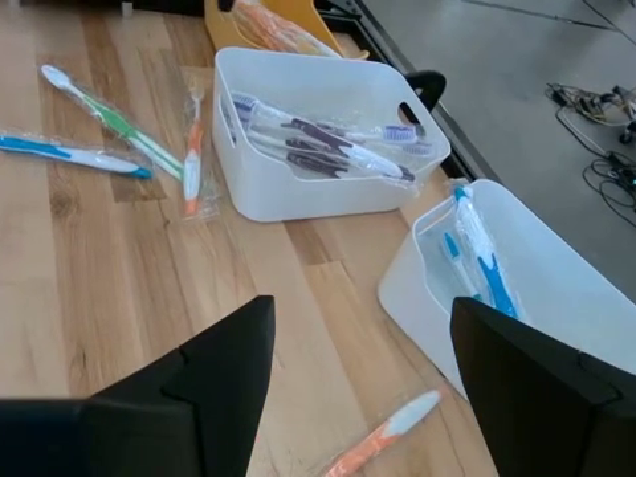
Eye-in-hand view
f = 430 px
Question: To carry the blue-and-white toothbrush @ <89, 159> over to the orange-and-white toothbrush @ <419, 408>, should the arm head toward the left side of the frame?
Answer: No

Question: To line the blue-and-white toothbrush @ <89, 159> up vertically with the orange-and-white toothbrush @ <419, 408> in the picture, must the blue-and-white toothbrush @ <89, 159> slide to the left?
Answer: No

